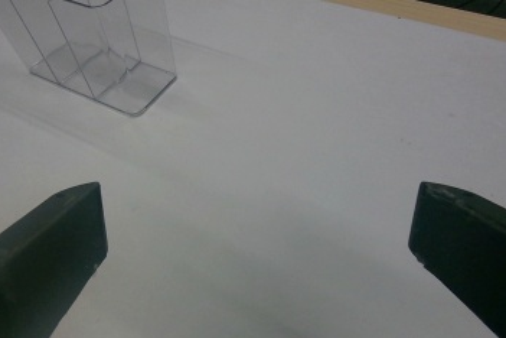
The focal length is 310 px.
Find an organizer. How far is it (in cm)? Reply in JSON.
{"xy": [91, 44], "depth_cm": 19.6}
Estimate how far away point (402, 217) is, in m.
0.189
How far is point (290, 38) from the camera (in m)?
0.301
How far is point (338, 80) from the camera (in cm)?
26.4
